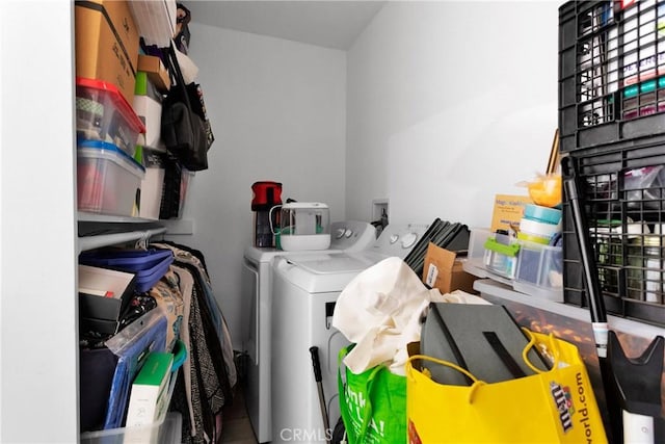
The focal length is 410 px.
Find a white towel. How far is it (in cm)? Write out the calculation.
Position in the image: (386, 314)
Endpoints: (344, 359), (421, 281)
Span in the image = √((421 − 344)² + (359 − 281)²) = 110 px
Physical span ≈ 28.7 cm
Distance = focal length × physical span / span in the image = 410 × 28.7 / 110 = 107.0 cm
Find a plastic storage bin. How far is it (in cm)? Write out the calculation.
Position in the image: (516, 263)
Endpoints: (469, 245), (561, 280)
Span in the image = √((561 − 469)² + (280 − 245)²) = 98 px
Physical span ≈ 24.4 cm
Distance = focal length × physical span / span in the image = 410 × 24.4 / 98 = 102.1 cm
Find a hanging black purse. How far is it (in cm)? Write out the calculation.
Position in the image: (185, 120)
Endpoints: (171, 43), (194, 171)
Span in the image = √((194 − 171)² + (171 − 43)²) = 130 px
Physical span ≈ 51.1 cm
Distance = focal length × physical span / span in the image = 410 × 51.1 / 130 = 161.2 cm
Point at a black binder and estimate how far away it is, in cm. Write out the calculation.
Position in the image: (476, 343)
Endpoints: (422, 331), (548, 364)
Span in the image = √((548 − 422)² + (364 − 331)²) = 130 px
Physical span ≈ 28.7 cm
Distance = focal length × physical span / span in the image = 410 × 28.7 / 130 = 90.5 cm
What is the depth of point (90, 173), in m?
0.951
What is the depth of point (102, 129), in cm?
97.4
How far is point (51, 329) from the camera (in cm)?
87.4
